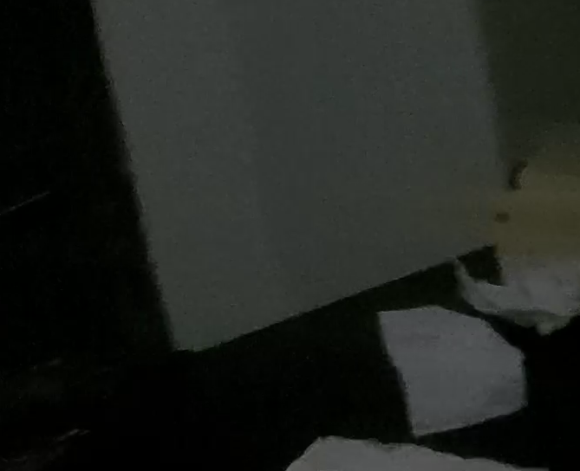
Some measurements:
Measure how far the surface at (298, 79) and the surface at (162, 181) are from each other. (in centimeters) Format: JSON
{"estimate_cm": 30.7}
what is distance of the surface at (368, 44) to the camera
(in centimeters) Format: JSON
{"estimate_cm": 81.2}
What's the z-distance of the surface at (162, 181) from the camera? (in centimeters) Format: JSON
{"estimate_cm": 109.3}
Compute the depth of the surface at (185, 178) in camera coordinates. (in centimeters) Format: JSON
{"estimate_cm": 107.8}
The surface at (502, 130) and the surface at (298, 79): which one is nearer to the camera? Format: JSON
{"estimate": "surface at (502, 130)"}
